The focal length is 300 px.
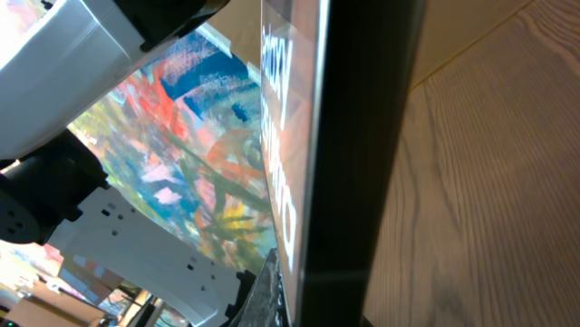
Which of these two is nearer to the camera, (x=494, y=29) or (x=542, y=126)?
(x=542, y=126)

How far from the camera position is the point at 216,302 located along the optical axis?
33.5 cm

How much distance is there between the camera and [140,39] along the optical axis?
0.576 ft

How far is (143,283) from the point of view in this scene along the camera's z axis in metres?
0.301

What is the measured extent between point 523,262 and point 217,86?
79.6 centimetres

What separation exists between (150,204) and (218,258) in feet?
1.520

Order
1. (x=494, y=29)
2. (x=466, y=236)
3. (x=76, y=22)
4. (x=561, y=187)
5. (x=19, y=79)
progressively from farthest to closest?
1. (x=494, y=29)
2. (x=466, y=236)
3. (x=561, y=187)
4. (x=19, y=79)
5. (x=76, y=22)

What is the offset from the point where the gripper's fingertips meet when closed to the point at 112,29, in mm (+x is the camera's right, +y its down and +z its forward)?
(-104, -113, 78)

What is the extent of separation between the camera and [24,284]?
10.005 feet

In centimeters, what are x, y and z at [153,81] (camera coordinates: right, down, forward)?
(-41.9, -25.2, 91.6)

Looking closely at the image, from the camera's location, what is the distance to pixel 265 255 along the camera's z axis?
4.698ft

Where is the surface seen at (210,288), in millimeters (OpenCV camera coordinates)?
(-88, 146, 338)

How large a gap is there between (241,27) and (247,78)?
140 millimetres

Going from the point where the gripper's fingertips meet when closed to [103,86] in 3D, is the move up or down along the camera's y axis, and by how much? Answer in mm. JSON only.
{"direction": "up", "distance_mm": 90}

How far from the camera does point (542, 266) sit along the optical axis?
266mm

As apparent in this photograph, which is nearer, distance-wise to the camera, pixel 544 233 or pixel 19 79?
pixel 19 79

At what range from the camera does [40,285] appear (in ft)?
9.500

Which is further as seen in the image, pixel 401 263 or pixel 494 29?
pixel 494 29

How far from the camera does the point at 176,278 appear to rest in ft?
1.050

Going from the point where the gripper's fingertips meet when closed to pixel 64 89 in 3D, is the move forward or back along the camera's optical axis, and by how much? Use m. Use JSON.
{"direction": "forward", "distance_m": 0.114}

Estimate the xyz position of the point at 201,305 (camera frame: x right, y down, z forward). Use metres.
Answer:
(-0.095, 0.160, 0.326)

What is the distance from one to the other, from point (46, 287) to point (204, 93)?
3247 mm

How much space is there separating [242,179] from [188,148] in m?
0.226

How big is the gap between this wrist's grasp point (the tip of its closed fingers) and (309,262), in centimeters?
5.1

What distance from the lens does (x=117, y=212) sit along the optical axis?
1.023 feet

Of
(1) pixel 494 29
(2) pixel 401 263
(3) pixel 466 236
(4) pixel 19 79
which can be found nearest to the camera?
(4) pixel 19 79
